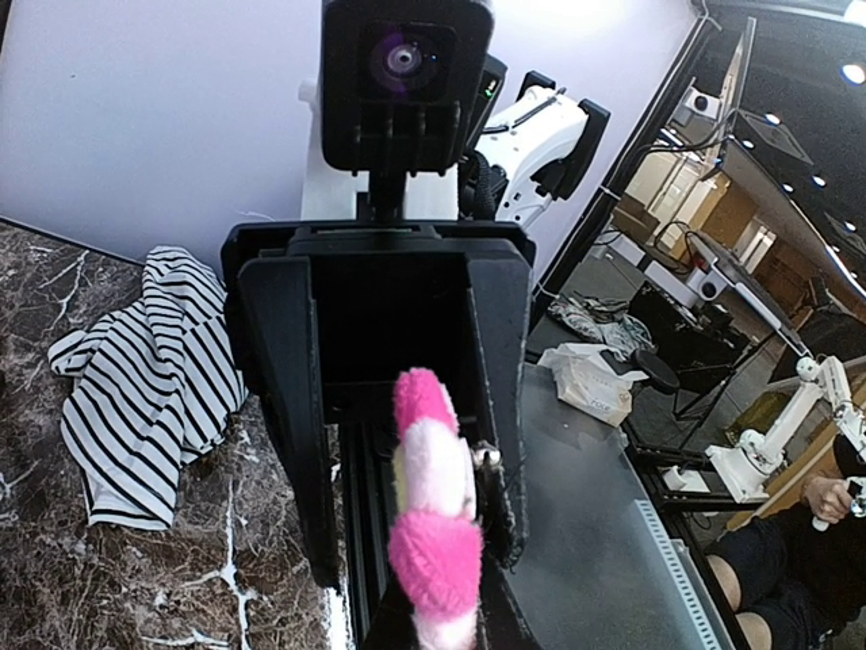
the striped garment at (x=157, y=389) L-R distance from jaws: 10.7 inches to the left
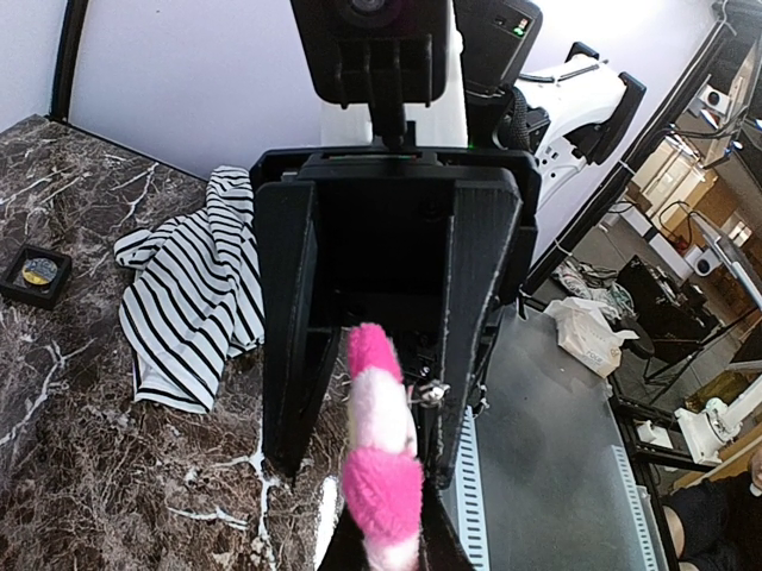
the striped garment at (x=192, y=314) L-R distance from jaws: 7.9 inches to the left
